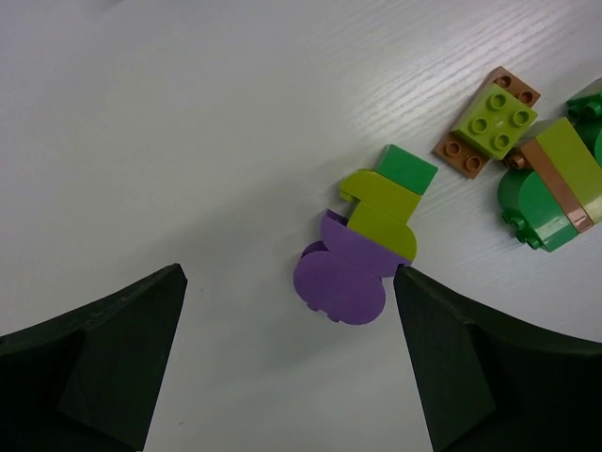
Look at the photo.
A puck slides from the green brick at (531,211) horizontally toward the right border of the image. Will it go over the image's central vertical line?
no
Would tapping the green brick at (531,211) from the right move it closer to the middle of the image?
yes
